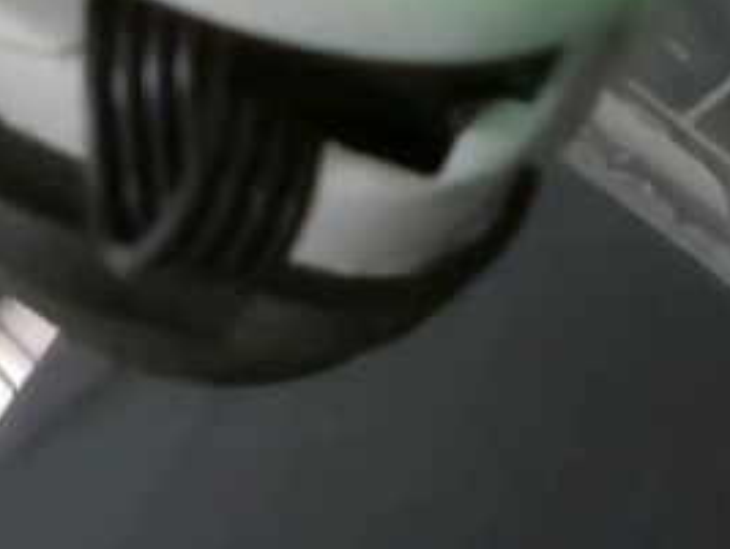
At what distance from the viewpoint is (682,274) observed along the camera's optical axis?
0.326m

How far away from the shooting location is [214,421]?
0.496 meters

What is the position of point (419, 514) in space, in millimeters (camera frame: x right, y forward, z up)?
(11, 337, -49)

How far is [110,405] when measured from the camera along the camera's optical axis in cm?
61.1

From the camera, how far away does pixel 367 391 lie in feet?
1.353

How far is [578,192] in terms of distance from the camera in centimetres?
40.3

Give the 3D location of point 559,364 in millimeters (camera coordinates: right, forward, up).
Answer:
(39, 337, -18)

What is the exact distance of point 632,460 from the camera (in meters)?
0.285

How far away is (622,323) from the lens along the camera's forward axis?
0.329 meters

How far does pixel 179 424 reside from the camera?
522 millimetres

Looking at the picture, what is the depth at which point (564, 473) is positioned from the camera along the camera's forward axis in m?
0.301

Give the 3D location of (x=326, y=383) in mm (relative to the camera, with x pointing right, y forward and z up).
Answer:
(-10, 442, -29)
